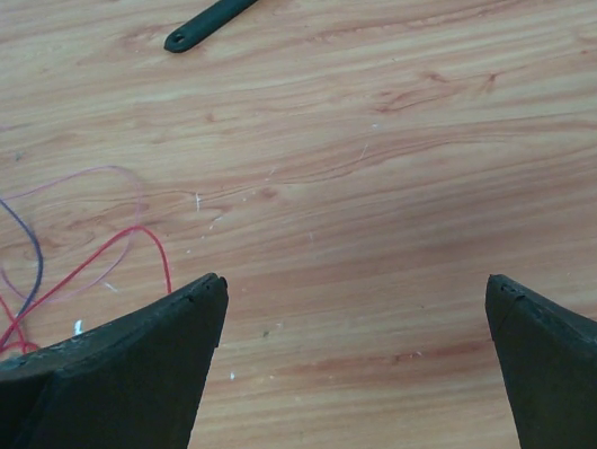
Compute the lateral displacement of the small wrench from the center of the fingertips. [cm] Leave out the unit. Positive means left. 12.9
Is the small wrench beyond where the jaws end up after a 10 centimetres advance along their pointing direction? yes
